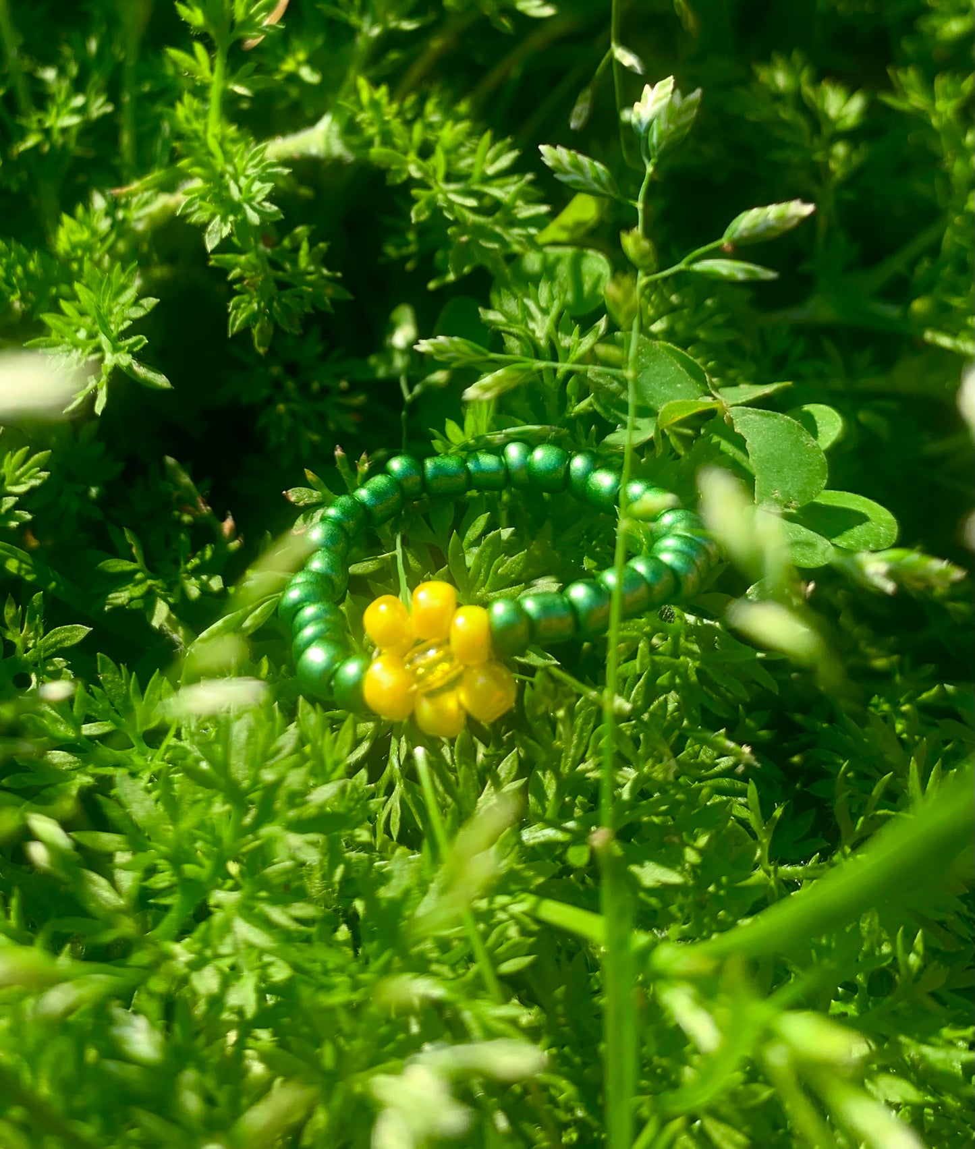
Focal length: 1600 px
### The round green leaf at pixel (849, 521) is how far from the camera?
The round green leaf at pixel (849, 521) sits about 0.086 m away.

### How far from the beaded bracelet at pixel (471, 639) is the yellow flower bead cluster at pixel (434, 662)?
That's roughly 0.002 m.

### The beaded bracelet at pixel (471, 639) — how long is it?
Best guess, 0.021 m.

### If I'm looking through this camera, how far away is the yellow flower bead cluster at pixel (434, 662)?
Looks like 0.077 m.

